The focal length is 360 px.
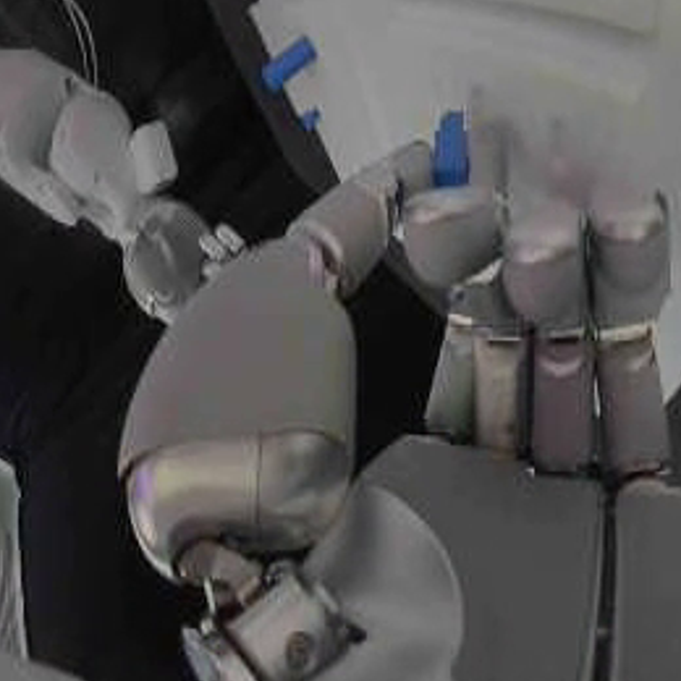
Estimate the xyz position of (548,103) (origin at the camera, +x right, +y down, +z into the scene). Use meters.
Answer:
(0.068, -0.062, 0.093)

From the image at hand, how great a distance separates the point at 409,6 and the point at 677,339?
0.174 meters

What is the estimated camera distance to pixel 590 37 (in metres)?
0.071

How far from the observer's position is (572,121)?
0.090m

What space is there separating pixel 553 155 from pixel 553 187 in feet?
0.046

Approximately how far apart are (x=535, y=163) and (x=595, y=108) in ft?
0.130

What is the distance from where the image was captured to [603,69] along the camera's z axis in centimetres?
7.2

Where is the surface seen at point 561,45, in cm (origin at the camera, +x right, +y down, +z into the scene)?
(6.8, -7.2, 8.0)

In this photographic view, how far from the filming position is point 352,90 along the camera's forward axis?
0.214 m

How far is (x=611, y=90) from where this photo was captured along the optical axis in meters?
0.070

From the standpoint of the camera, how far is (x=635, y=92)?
66 mm

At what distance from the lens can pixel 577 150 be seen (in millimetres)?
96

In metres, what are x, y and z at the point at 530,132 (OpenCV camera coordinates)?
(0.070, -0.061, 0.110)

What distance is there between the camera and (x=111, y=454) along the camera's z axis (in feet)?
3.996

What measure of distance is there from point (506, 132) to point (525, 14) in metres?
0.042

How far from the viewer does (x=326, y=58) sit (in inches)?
8.14
